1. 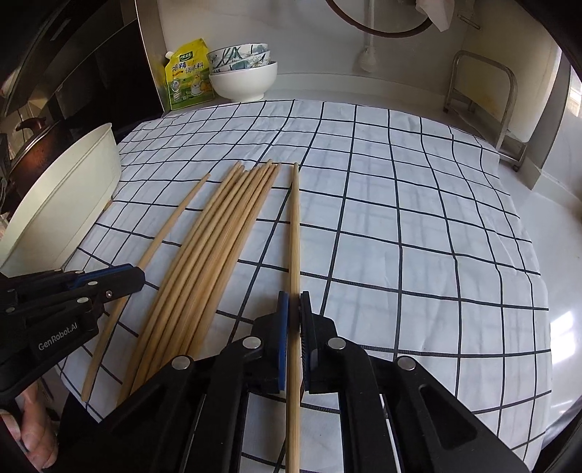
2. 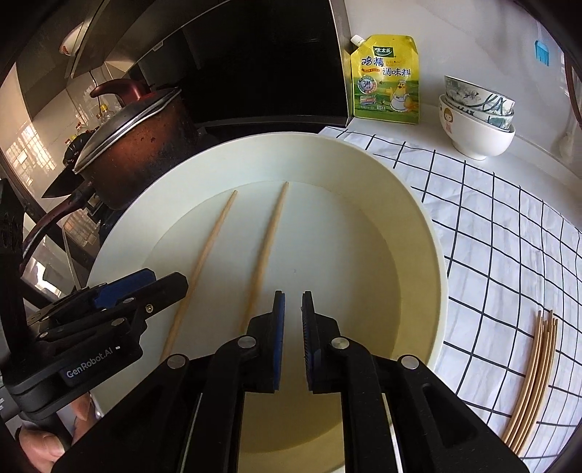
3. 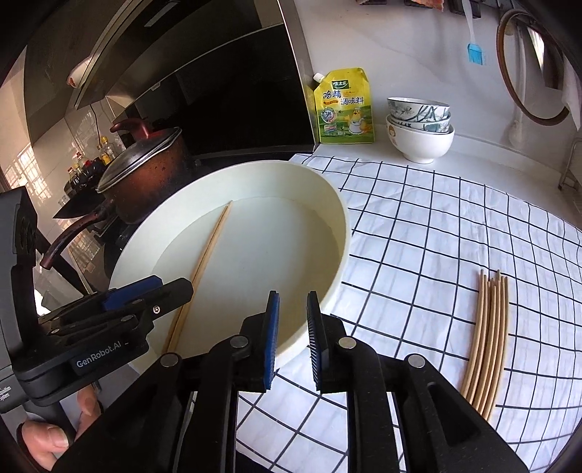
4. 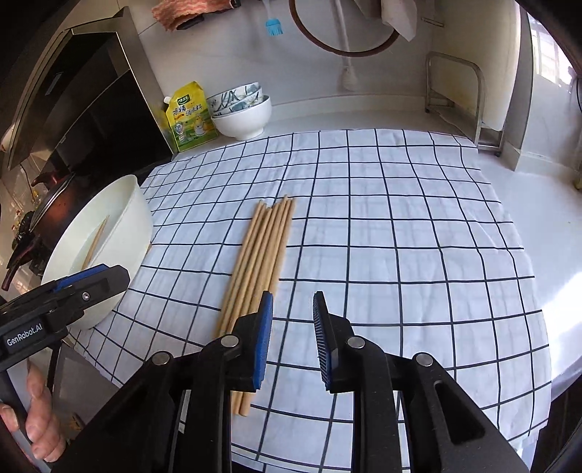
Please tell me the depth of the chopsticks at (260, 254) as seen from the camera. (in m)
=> about 0.221 metres
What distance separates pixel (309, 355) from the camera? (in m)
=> about 0.159 metres
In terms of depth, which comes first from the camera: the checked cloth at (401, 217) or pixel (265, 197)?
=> the checked cloth at (401, 217)
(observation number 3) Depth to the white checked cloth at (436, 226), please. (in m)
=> about 0.251 metres
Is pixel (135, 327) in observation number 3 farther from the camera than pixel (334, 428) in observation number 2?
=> no
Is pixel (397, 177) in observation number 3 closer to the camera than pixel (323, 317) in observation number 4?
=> no
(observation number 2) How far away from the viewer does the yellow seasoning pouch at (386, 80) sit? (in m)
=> about 0.285 metres
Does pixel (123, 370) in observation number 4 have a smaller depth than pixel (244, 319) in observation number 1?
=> no
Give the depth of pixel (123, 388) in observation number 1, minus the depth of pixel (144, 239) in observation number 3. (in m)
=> -0.182 metres
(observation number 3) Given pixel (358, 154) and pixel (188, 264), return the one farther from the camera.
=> pixel (358, 154)
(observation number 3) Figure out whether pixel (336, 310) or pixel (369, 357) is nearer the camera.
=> pixel (369, 357)
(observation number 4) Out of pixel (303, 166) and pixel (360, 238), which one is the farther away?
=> pixel (303, 166)
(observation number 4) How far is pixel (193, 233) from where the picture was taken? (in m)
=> about 0.280 metres
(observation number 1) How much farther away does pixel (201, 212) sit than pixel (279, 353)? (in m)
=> about 0.101 metres
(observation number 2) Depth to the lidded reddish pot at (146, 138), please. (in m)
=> about 0.189 metres
